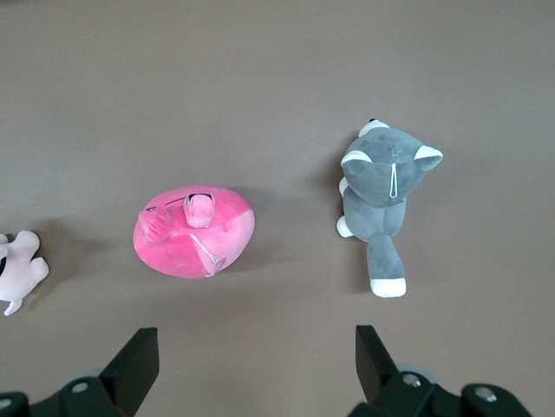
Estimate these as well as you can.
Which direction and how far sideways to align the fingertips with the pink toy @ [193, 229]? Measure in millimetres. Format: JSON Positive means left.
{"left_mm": 104}
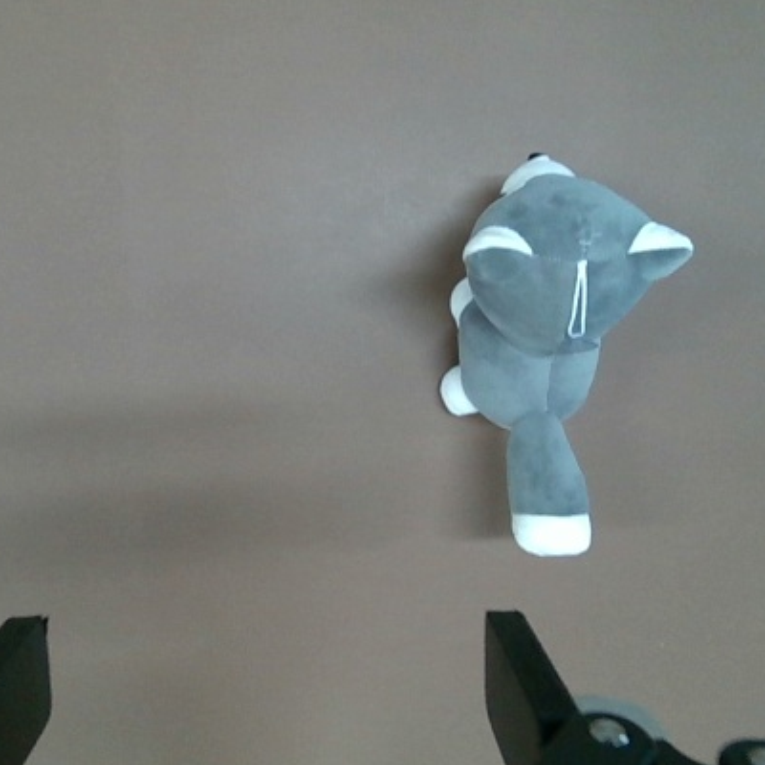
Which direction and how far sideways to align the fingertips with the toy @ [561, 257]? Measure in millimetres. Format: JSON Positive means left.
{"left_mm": -161}
